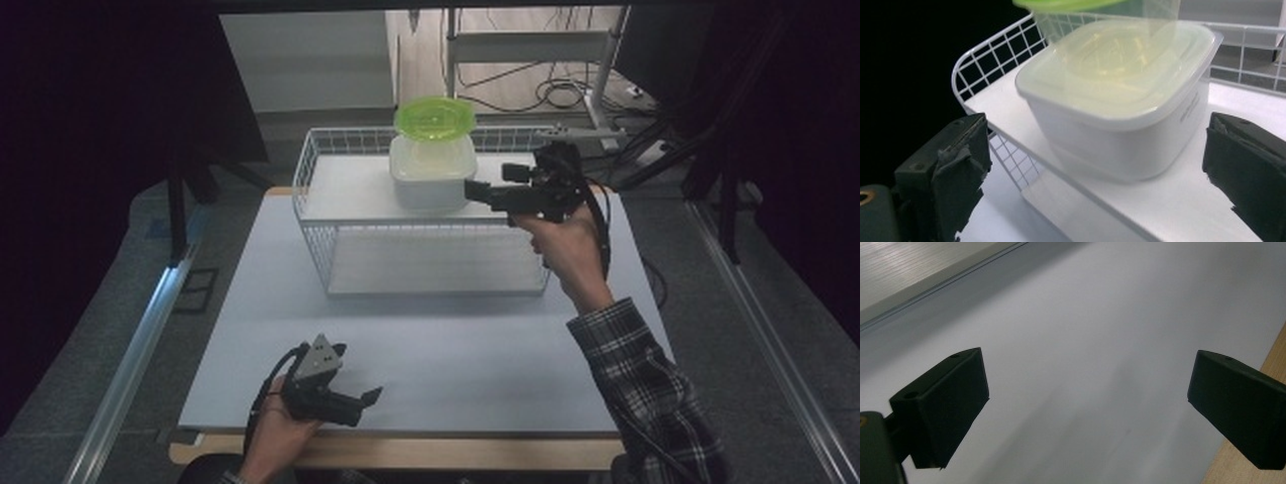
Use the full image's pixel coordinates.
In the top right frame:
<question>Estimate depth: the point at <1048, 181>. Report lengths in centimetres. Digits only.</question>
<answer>44.7</answer>
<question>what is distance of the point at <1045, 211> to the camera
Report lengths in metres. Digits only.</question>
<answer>0.407</answer>
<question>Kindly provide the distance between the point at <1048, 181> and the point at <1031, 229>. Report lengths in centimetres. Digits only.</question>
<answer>7.8</answer>
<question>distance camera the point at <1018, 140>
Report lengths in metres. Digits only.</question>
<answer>0.247</answer>
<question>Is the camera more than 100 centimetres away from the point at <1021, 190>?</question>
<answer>no</answer>
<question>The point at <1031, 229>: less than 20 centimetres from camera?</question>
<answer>no</answer>
